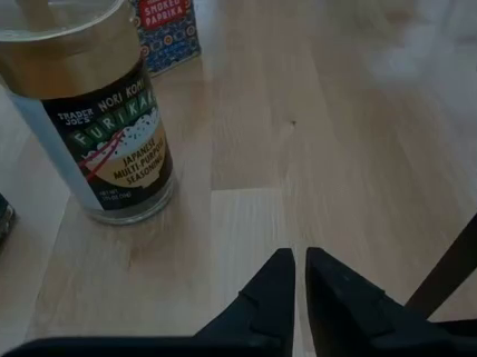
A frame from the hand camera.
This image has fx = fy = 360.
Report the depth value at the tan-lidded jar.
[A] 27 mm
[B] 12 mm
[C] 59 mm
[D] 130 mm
D

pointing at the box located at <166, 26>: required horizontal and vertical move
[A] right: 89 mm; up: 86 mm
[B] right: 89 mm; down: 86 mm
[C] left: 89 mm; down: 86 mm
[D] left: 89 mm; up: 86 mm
D

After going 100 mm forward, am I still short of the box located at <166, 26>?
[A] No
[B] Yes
B

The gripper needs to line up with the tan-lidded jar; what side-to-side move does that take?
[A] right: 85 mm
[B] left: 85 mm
B

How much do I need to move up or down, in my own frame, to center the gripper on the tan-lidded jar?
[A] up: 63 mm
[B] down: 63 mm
A

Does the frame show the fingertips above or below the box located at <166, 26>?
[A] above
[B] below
B

